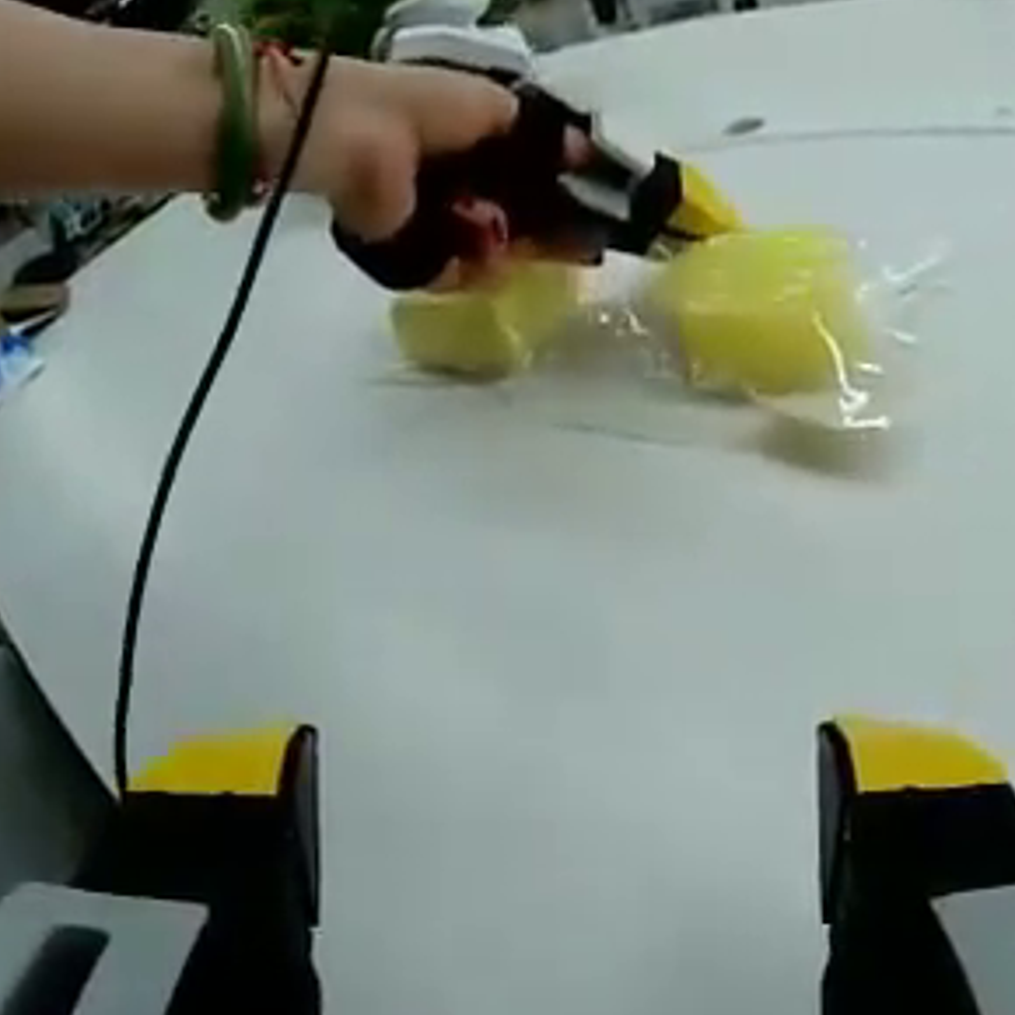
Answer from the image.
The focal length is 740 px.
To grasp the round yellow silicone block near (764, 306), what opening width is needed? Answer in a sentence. To fit around the round yellow silicone block near (764, 306), the fingers should spread 76 mm.
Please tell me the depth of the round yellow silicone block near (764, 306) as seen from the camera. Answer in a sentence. Seen from the camera, the round yellow silicone block near (764, 306) lies at a depth of 277 mm.
